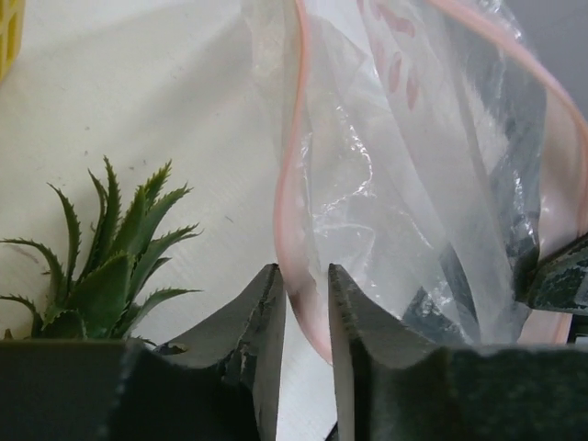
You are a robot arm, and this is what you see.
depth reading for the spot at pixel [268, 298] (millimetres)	110
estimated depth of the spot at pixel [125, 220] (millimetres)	256
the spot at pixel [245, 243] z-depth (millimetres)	296
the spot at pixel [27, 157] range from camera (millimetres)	240
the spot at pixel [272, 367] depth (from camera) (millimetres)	125
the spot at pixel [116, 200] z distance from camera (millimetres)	259
